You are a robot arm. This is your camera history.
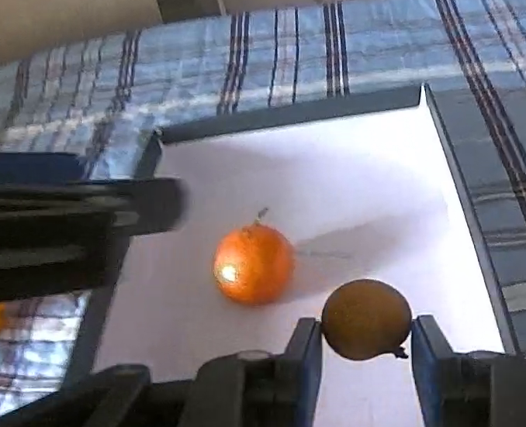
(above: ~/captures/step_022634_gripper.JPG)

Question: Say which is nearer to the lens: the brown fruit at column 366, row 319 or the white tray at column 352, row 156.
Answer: That's the brown fruit.

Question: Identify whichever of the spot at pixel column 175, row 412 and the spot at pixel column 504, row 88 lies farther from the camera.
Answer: The spot at pixel column 504, row 88 is more distant.

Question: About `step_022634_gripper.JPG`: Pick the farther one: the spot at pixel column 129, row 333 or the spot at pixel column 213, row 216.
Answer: The farther one is the spot at pixel column 213, row 216.

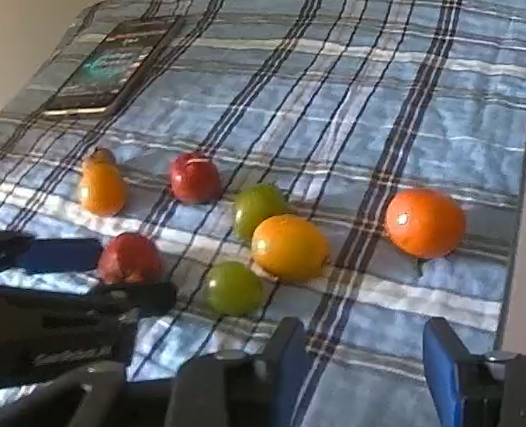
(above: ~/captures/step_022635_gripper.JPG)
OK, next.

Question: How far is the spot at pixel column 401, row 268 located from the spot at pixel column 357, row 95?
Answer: Roughly 0.164 m in a straight line.

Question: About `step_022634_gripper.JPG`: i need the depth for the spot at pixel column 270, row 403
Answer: Depth: 0.092 m.

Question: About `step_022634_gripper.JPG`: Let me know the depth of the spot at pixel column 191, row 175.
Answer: Close to 0.362 m.

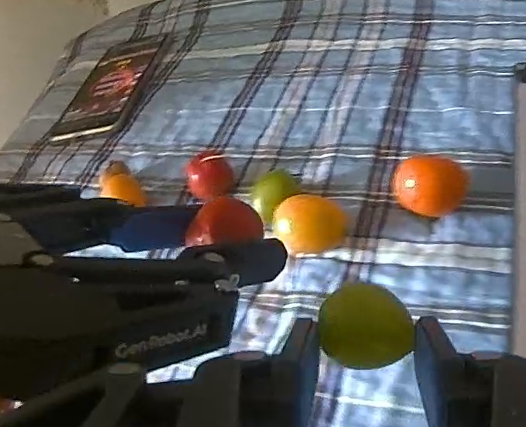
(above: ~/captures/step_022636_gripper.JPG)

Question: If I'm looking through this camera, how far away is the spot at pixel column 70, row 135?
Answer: Close to 0.486 m.

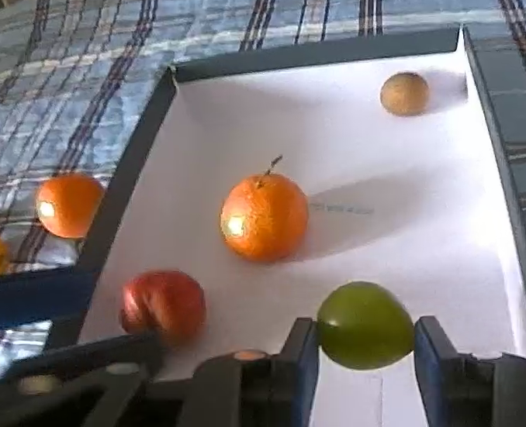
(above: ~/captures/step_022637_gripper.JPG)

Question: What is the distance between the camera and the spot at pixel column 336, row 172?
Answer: 0.288 m from the camera.

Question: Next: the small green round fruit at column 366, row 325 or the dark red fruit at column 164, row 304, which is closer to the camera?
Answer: The small green round fruit is closer.

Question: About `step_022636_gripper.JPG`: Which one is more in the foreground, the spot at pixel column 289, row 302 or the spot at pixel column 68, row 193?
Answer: It looks like the spot at pixel column 68, row 193 is nearer.

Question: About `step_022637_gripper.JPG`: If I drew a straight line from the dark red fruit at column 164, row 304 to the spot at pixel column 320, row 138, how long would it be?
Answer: 0.138 m or so.

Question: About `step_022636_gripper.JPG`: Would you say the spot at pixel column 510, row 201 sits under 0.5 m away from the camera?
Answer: yes

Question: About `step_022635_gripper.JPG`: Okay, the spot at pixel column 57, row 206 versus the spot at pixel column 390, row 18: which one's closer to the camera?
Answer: It's the spot at pixel column 57, row 206.

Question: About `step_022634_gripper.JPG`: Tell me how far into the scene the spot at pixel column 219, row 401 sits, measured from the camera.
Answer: Close to 0.081 m.

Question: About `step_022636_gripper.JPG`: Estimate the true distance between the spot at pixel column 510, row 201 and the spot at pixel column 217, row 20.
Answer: About 0.379 m, straight-line.

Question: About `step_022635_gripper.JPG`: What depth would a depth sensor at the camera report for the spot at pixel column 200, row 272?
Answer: The spot at pixel column 200, row 272 sits about 0.312 m away.

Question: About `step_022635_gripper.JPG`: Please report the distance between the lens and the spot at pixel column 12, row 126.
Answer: Somewhere near 0.480 m.

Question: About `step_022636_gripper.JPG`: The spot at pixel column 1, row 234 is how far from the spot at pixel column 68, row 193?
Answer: Around 0.053 m, point to point.

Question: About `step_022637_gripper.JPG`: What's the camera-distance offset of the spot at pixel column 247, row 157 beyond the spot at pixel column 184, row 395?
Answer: About 0.225 m further away.

